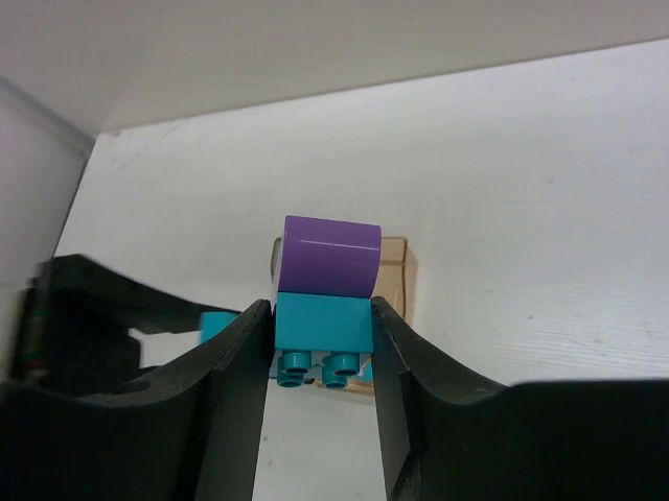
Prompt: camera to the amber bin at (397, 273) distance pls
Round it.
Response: 48 cm.

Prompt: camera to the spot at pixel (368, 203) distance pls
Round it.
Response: 53 cm.

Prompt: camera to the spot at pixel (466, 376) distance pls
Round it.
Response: 8 cm.

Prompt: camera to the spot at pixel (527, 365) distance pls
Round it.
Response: 40 cm.

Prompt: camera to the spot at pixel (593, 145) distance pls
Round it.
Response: 44 cm.

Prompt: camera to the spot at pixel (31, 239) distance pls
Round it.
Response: 81 cm.

